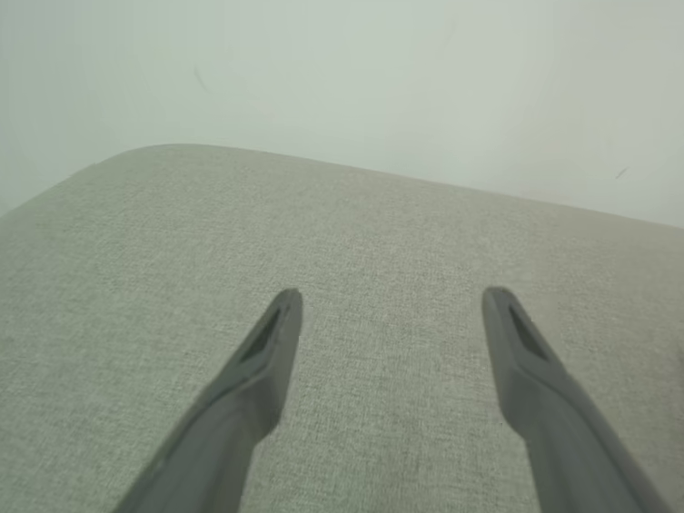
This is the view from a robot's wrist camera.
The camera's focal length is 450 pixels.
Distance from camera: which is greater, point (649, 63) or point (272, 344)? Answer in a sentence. My answer is point (649, 63).
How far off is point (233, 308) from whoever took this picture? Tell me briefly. Depth: 25.2 centimetres.
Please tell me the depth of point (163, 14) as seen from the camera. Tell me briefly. Estimated at 59.5 centimetres.
